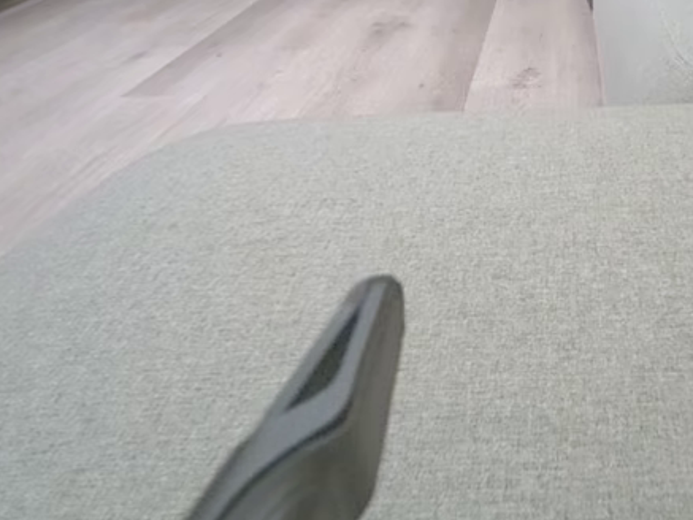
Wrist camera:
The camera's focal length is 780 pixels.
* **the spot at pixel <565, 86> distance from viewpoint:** 150 cm
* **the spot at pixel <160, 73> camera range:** 188 cm
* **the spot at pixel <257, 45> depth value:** 199 cm
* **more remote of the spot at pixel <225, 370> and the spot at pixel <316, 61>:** the spot at pixel <316, 61>
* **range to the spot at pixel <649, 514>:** 18 cm
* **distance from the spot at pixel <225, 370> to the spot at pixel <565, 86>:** 137 cm
